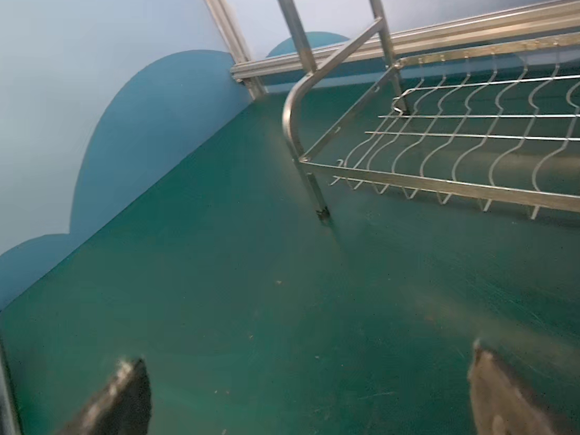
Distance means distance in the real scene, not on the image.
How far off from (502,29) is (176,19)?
0.671m

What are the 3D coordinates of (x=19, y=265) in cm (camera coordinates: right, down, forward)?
(-50.6, 8.1, 68.6)

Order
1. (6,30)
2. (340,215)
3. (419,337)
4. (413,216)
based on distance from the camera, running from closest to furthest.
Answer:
(419,337) → (413,216) → (340,215) → (6,30)

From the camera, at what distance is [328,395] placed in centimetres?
29.1

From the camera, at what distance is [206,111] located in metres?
0.874

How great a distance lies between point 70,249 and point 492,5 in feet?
2.797

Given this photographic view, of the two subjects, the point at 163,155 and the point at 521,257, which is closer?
the point at 521,257

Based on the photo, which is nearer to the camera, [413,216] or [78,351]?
[413,216]

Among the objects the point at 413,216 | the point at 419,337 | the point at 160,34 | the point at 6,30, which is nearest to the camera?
the point at 419,337

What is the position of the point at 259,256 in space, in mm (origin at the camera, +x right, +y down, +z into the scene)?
(-38, 43, 453)

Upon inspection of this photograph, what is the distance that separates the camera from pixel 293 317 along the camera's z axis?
360mm

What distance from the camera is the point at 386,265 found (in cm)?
35.6

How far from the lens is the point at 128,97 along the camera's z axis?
751 millimetres

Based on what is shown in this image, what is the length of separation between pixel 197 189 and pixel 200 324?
324 millimetres

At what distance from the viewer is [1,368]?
0.506 m

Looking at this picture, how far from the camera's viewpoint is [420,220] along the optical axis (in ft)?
1.245

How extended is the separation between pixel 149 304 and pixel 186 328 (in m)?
0.093

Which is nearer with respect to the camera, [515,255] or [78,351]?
[515,255]

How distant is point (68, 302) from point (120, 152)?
317mm

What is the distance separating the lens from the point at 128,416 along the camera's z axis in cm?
8.8

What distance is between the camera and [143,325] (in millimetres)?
451

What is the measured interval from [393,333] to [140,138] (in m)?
0.686

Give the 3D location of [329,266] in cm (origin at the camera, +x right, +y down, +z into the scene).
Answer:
(4.4, 4.7, 38.8)
